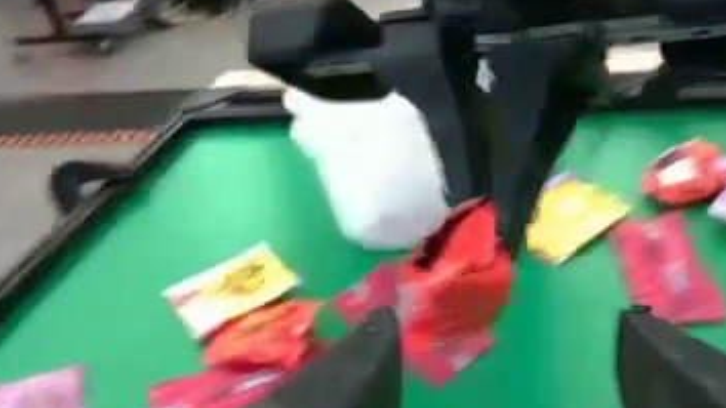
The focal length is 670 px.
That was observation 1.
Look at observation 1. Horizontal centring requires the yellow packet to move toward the right.
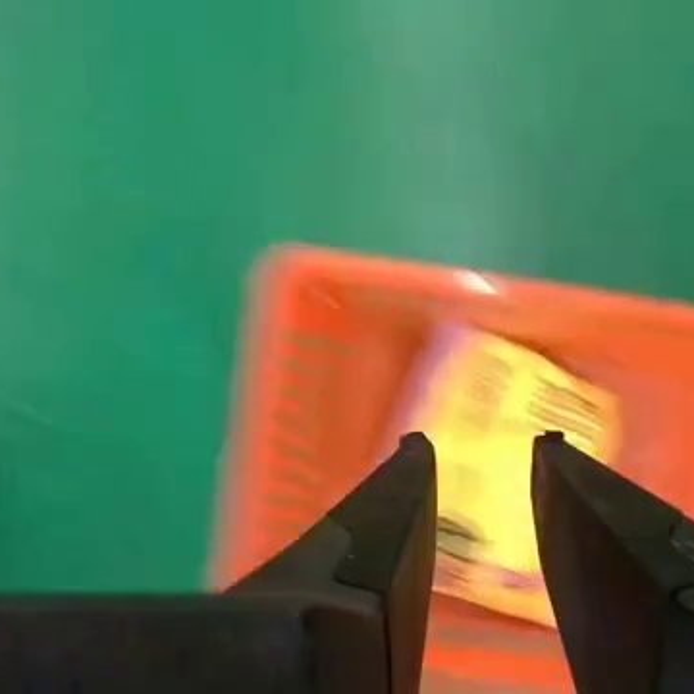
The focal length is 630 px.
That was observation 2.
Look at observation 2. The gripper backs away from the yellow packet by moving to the left.
